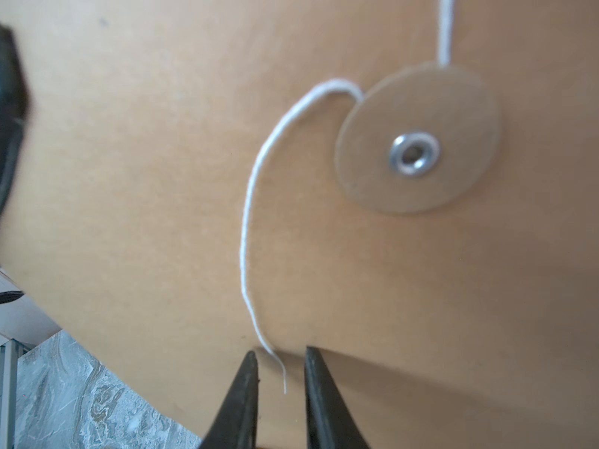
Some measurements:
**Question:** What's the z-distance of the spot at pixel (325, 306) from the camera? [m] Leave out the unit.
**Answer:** 0.082

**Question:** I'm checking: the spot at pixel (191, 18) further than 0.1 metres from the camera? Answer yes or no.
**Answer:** no

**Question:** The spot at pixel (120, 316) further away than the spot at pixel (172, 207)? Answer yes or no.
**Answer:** yes

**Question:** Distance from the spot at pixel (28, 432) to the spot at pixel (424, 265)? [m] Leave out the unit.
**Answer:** 0.599

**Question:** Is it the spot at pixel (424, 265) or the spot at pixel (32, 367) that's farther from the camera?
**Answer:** spot at pixel (32, 367)

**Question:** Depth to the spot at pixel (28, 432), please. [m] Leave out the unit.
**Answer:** 0.356

